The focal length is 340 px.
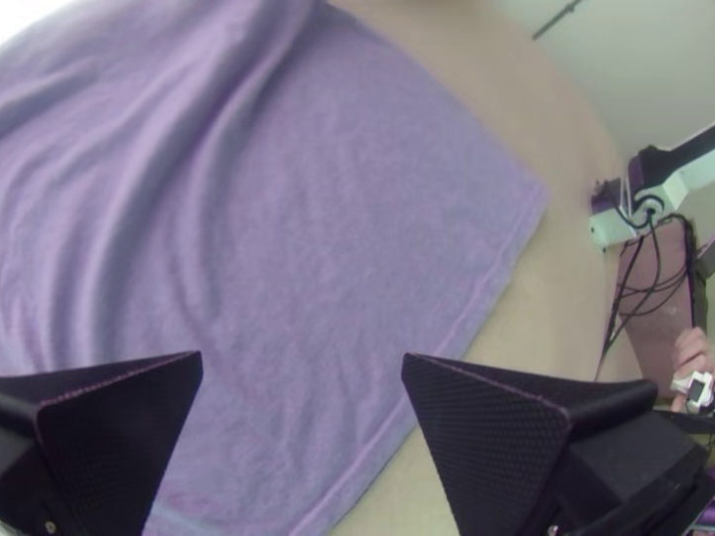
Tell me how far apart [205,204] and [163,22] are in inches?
7.64

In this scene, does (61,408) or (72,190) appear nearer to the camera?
(61,408)

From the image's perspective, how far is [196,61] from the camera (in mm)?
217

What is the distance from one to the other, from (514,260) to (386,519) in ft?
0.83

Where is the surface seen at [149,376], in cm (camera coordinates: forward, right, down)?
(6.6, -4.8, 2.6)

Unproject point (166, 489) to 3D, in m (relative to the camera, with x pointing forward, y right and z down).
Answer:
(0.161, -0.117, 0.146)

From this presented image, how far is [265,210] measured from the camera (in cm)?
22.0

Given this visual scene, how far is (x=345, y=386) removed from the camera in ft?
0.73

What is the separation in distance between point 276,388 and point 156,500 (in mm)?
118

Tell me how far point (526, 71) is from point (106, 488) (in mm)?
582

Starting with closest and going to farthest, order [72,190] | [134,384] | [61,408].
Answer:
[61,408] → [134,384] → [72,190]

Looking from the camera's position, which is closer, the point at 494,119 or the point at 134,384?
the point at 134,384

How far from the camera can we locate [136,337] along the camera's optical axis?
0.571ft

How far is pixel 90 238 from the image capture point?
0.17 metres

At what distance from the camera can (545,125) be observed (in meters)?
0.39

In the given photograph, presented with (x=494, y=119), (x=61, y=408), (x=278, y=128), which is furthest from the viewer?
(x=494, y=119)

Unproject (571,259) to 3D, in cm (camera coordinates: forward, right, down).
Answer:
(35.3, 25.9, -1.1)

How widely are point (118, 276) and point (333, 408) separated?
16.5 centimetres

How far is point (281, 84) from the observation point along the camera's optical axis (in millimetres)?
242

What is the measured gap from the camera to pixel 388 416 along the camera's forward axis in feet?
0.76

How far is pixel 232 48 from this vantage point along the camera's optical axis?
0.759ft

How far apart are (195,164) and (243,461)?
202 millimetres

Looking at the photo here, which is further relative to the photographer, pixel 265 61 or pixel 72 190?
pixel 265 61
